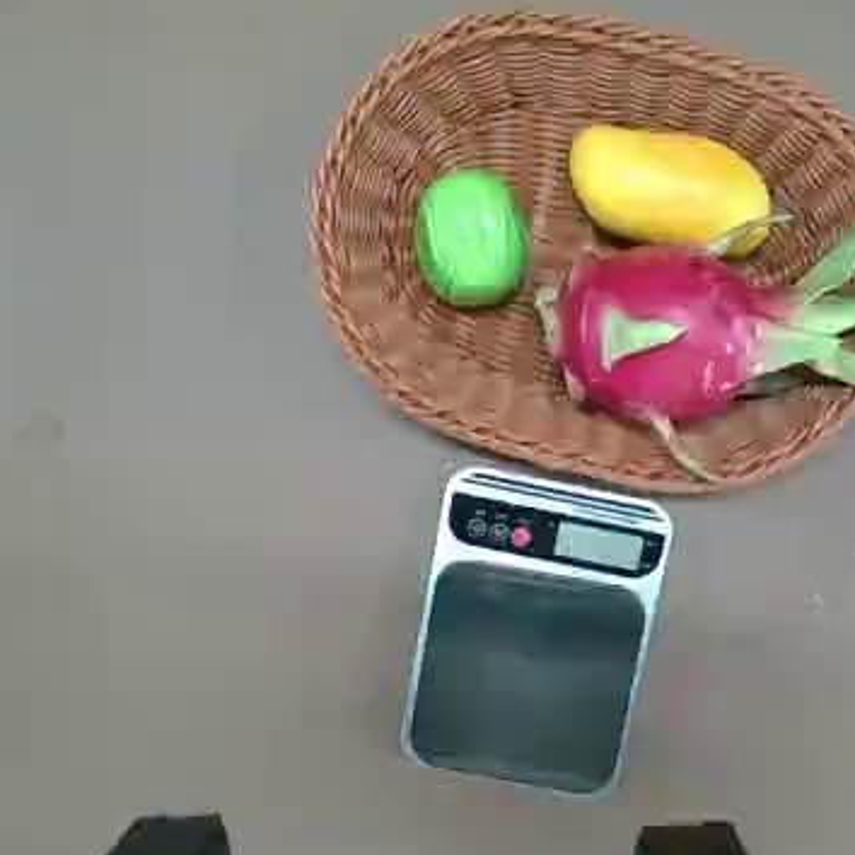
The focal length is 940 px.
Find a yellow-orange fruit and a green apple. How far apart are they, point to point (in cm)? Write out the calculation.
Yellow-orange fruit: at (670, 182), depth ≈ 52.4 cm
Green apple: at (469, 237), depth ≈ 52.0 cm
Difference across the image ≈ 11.7 cm
Depth difference = 52.4 - 52.0 = 0.4 cm
Distance = √(difference across the image² + depth difference²) = √(11.7² + 0.4²) = 11.7 cm
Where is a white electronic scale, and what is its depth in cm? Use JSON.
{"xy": [530, 646], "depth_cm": 61.2}
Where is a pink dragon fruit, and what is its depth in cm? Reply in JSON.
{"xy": [662, 336], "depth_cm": 47.7}
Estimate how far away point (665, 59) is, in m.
0.514
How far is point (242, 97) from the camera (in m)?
0.594
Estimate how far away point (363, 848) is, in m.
0.660
